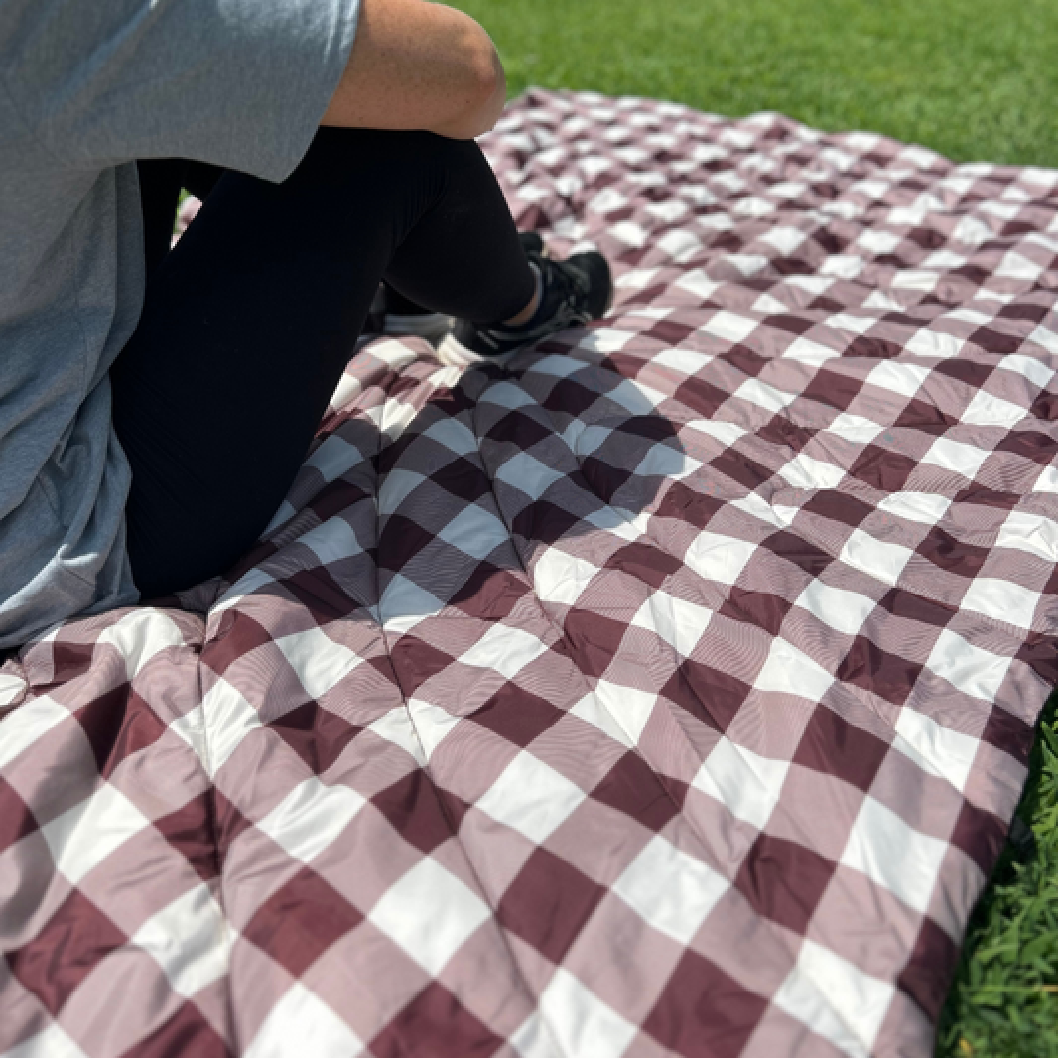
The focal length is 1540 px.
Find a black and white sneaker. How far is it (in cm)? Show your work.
Pixel: (554, 310)
Endpoints: (443, 362), (608, 270)
Apparent size = √((608 − 443)² + (362 − 270)²) = 189 px
Real size ≈ 22.0 cm
Distance = focal length × real size / apparent size = 1540 × 22.0 / 189 = 179.3 cm
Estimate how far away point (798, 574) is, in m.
1.379
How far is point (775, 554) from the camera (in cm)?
139.9
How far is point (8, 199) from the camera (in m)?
1.151
